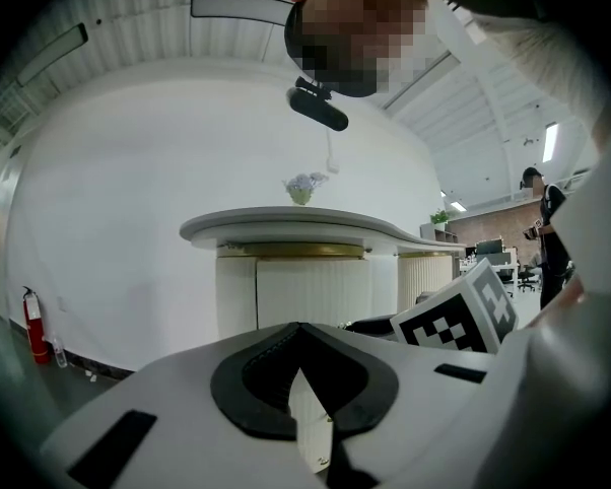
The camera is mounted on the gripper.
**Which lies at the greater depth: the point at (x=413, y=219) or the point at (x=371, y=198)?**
The point at (x=413, y=219).

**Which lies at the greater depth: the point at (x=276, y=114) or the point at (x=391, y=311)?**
The point at (x=391, y=311).

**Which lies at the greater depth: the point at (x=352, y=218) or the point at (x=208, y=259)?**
The point at (x=208, y=259).

